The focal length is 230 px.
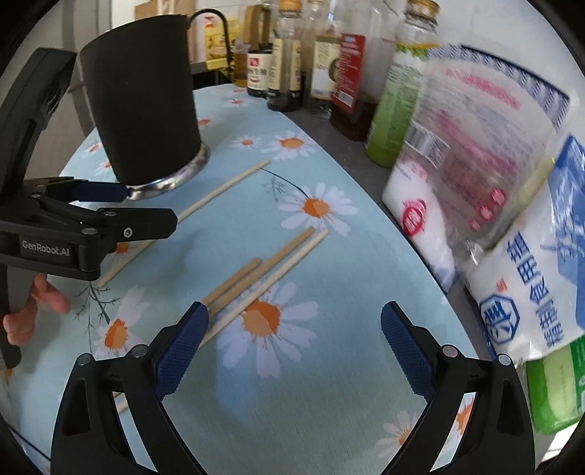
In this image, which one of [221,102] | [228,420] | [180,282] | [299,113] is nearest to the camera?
[228,420]

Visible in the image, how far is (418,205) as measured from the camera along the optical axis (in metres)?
0.145

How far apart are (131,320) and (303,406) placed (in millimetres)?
115

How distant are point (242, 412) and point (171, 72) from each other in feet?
0.776

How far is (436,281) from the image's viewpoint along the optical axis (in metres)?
0.141

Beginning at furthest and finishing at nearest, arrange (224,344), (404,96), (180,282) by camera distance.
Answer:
(404,96) → (180,282) → (224,344)

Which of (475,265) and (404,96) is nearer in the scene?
(475,265)

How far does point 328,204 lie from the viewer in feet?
0.596

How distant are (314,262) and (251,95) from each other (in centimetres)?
39.0

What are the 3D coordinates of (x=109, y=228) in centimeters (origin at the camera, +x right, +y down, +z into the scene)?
(-8.3, -0.6, 7.8)

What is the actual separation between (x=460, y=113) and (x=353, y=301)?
13.9cm

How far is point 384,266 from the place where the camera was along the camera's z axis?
0.480 feet

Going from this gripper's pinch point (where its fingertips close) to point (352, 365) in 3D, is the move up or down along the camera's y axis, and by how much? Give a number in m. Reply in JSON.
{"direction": "down", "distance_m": 0.030}

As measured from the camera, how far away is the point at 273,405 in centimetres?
9.3

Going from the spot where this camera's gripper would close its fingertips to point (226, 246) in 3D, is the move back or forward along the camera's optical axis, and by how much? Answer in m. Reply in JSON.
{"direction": "forward", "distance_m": 0.022}

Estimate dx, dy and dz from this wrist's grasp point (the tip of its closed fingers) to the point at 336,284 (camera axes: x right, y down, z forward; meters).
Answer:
(0.026, -0.010, 0.008)

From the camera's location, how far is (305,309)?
127 millimetres

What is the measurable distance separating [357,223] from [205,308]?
0.405 ft

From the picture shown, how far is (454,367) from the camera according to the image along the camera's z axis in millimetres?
54

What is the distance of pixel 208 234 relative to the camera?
0.514ft

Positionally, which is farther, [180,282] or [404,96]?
[404,96]

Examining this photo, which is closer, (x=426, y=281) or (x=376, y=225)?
(x=426, y=281)

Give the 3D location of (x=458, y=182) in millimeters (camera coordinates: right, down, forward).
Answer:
(103, -38, 108)

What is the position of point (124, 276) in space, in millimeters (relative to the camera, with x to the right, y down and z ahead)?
(-122, 24, 130)

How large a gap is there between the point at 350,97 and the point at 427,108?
14.1cm

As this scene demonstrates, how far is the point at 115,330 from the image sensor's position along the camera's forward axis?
10.5 centimetres

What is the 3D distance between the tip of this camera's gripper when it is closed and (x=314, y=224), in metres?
0.064
